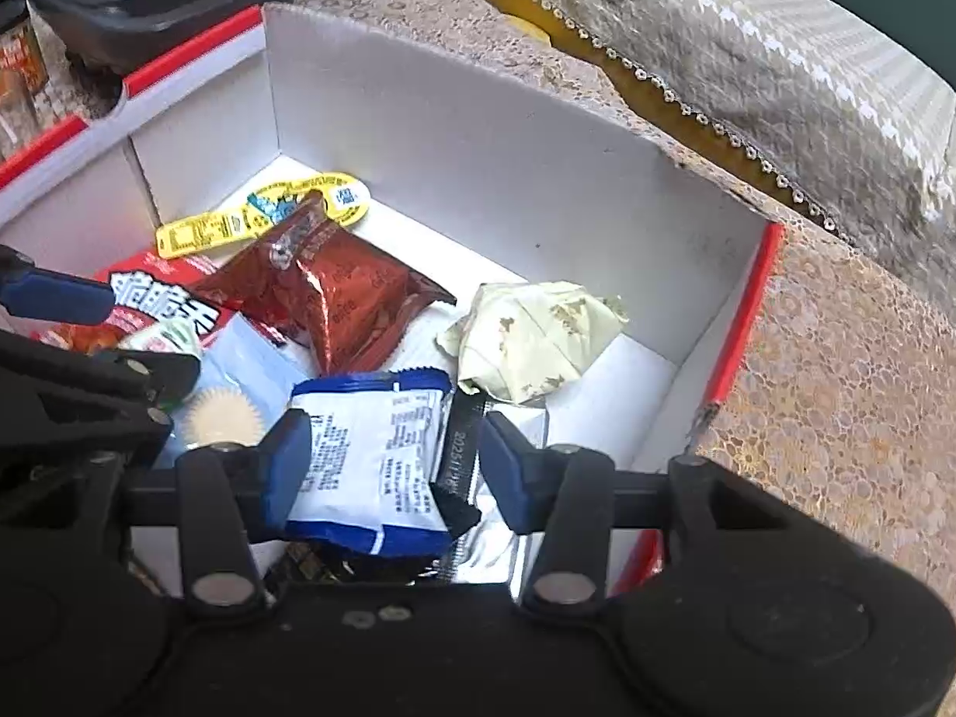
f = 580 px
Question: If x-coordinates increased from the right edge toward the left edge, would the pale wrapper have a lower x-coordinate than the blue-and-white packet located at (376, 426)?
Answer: yes

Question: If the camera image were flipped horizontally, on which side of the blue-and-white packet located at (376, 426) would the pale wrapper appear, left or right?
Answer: left

